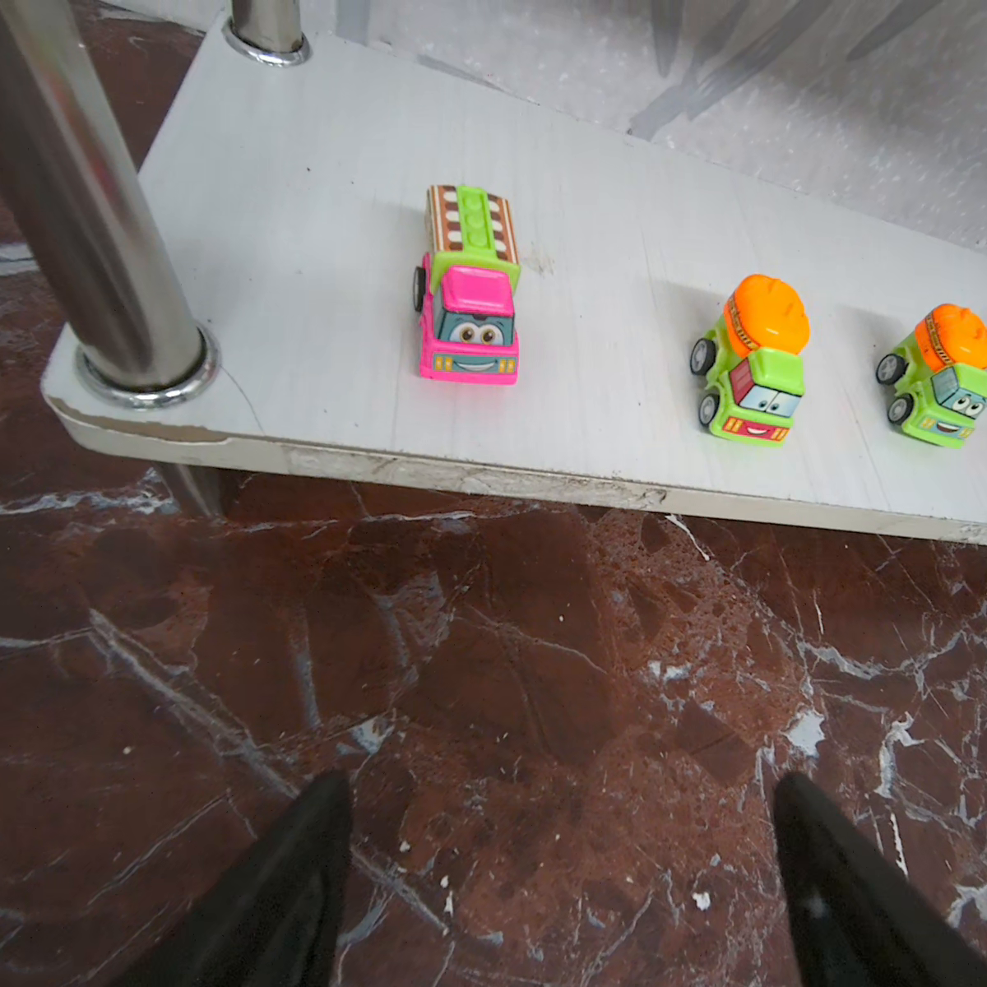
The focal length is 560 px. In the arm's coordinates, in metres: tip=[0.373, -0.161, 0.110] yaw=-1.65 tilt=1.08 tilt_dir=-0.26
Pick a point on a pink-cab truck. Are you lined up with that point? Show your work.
Pink-cab truck: at (465, 279)
Going straight down, the gripper lands at: (458, 845)
Gap right in the picture ≈ -0.029 m
Gap up in the picture ≈ 0.121 m
Picture right, in the arm's axes = (cos(yaw), sin(yaw)) = (cos(-1.65), sin(-1.65)) = (-0.079, -0.997)
Picture up, in the arm's axes = (-sin(yaw), cos(yaw)) = (0.997, -0.079)
Move = gap right × picture right + gap up × picture up = -0.029 × (-0.079, -0.997) + 0.121 × (0.997, -0.079) = (0.123, 0.019) m
Goal = tip + move = (0.373, -0.161) + (0.123, 0.019) = (0.496, -0.142) m
Length of the move = √(0.123² + 0.019²) = 0.124 m
Lined up (within 0.02 m)? 0.124 ≥ 0.02, so no
